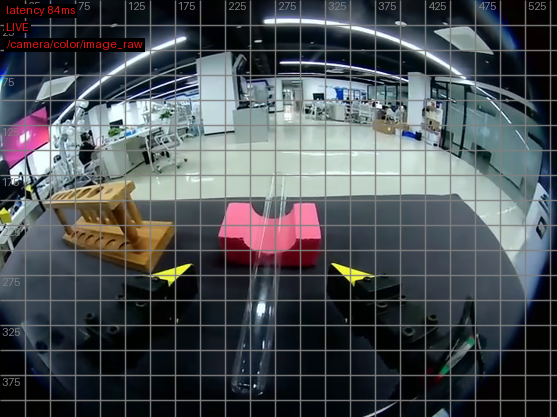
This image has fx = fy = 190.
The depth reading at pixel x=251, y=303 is twelve centimetres.
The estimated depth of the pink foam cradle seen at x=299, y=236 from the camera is fourteen centimetres.
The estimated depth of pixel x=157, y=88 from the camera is four hundred forty-three centimetres.
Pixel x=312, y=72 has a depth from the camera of four hundred seventy-five centimetres.
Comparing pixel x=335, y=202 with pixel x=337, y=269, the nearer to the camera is pixel x=337, y=269.
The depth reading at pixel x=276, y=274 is fifteen centimetres.
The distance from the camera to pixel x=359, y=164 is two hundred fifty centimetres.
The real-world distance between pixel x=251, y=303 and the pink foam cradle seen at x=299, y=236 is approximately six centimetres.
